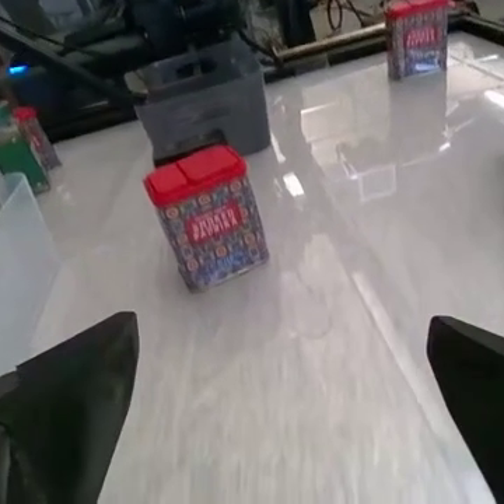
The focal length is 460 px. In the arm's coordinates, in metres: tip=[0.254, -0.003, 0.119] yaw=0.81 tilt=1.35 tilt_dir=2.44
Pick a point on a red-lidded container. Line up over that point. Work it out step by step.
Red-lidded container: pixel (199, 186)
Going straight down, the gripper lands: below the picture
Error right in the picture: about -0.053 m
Error up in the picture: about 0.192 m
Picture right, in the arm's axes = (cos(yaw), sin(yaw)) = (cos(0.81), sin(0.81)) = (0.689, 0.724)
Picture up, in the arm's axes = (-sin(yaw), cos(yaw)) = (-0.724, 0.689)
Move = error right * picture right + error up * picture up = -0.053 * (0.689, 0.724) + 0.192 * (-0.724, 0.689) = (-0.176, 0.094) m
Goal = tip + move = (0.254, -0.003) + (-0.176, 0.094) = (0.078, 0.091) m
Length of the move = sqrt((-0.176)^2 + 0.094^2) = 0.200 m
Lined up before the move (within 0.02 m)? 0.200 >= 0.02, so no
